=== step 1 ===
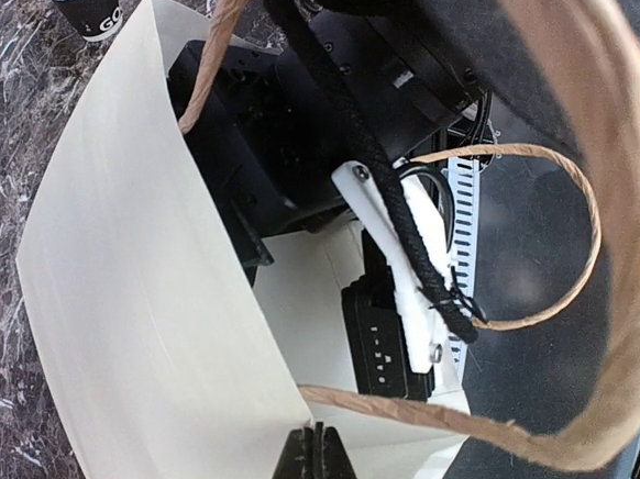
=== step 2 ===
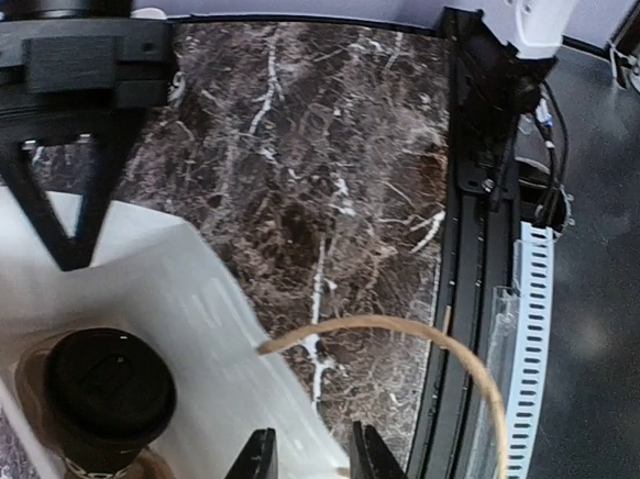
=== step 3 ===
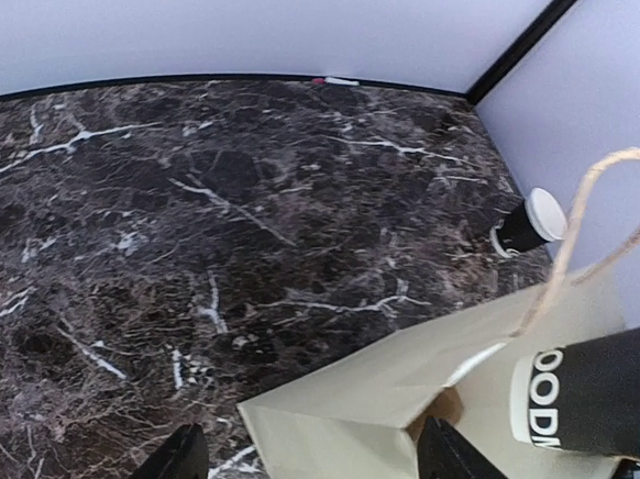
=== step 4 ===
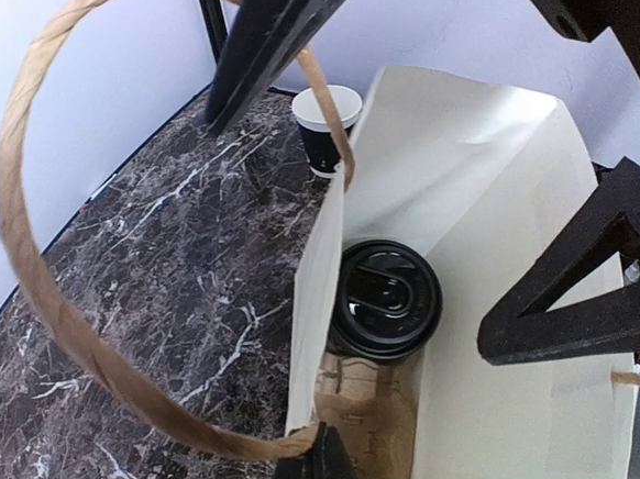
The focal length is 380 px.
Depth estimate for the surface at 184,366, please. approx. 15.1 inches
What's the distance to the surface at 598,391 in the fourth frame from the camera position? approx. 4.9 inches
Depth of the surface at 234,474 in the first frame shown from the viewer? approx. 4.0 inches
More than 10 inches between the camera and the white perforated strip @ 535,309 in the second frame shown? yes
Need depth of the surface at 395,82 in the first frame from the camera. approx. 3.8 inches
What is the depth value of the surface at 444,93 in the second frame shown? approx. 16.7 inches
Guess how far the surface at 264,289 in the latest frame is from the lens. approx. 17.1 inches
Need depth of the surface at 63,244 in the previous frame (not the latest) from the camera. approx. 13.2 inches
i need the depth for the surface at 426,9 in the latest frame approx. 19.3 inches
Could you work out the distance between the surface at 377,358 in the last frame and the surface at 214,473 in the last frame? approx. 8.3 inches
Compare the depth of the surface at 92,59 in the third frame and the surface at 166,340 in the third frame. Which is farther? the surface at 92,59 in the third frame
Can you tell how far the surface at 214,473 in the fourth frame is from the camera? approx. 12.4 inches
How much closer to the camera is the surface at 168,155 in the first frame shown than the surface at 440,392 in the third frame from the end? 8.6 inches
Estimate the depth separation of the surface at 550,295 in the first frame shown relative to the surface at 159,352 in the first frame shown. approx. 10.3 inches
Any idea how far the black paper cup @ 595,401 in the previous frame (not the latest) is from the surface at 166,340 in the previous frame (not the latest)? approx. 14.0 inches
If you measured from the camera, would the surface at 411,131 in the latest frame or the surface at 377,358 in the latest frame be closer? the surface at 411,131 in the latest frame
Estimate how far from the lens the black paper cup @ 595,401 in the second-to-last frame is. approx. 6.0 inches
